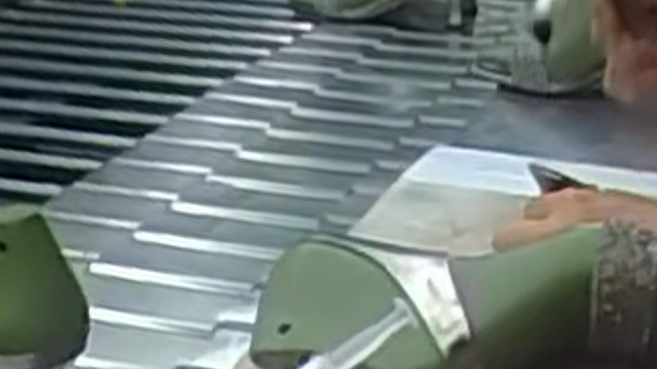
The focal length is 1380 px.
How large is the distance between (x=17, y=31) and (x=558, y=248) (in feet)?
3.648

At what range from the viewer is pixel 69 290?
0.722 metres

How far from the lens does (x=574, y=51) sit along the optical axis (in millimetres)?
1156

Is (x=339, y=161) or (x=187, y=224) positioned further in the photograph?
(x=339, y=161)

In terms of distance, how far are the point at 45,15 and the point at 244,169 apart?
674 millimetres

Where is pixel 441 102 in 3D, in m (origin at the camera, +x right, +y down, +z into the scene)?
(0.110, -0.080, 1.351)

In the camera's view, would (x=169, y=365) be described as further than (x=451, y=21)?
No

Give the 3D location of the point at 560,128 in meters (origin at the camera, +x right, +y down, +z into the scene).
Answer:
(0.190, -0.046, 1.127)

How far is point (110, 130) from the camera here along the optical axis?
1303 mm

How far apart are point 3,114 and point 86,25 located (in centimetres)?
39.7

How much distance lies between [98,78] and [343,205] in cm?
52.6

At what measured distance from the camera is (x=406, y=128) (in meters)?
1.261

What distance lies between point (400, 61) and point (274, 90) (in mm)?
186

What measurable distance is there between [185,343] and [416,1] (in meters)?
0.807

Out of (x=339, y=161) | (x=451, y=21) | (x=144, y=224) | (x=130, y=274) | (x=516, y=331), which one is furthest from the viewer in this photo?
(x=451, y=21)

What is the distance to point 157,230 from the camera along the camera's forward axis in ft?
3.479

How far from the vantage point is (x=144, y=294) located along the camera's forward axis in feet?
3.130

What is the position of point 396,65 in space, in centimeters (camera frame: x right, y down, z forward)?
(7.6, -13.3, 154.6)

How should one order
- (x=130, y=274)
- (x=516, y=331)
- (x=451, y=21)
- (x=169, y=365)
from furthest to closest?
(x=451, y=21), (x=130, y=274), (x=169, y=365), (x=516, y=331)

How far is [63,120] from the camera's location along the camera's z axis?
1.371 metres

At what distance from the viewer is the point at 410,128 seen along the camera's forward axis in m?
1.258

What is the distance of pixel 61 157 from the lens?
1249 mm

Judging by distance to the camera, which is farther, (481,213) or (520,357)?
(481,213)
